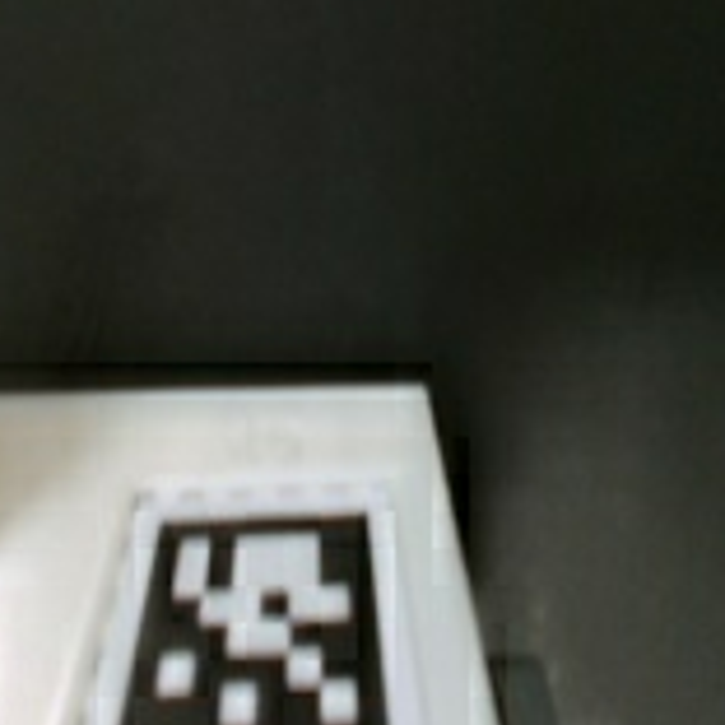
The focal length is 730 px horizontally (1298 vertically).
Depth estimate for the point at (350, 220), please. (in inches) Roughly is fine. The depth is 3 in.
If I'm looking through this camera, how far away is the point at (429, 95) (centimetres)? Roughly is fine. Depth: 8 cm.
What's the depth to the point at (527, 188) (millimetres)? Approximately 84 mm.
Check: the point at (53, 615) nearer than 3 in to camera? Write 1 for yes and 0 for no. 1
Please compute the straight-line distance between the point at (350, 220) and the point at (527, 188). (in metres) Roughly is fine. Around 0.02 m, point to point.
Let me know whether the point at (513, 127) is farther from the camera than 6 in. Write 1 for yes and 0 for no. 0
